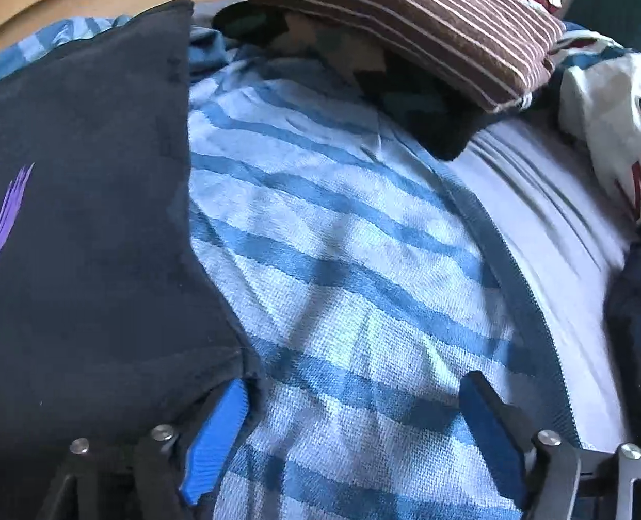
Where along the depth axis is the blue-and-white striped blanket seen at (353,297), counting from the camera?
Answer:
roughly 0.144 m
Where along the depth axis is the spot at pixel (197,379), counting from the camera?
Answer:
roughly 0.106 m
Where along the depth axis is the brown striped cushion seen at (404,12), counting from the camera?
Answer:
roughly 0.156 m
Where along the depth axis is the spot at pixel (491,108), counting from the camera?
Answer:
roughly 0.177 m
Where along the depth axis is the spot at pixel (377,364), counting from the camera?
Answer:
roughly 0.130 m
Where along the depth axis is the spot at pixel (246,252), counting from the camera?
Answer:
roughly 0.153 m
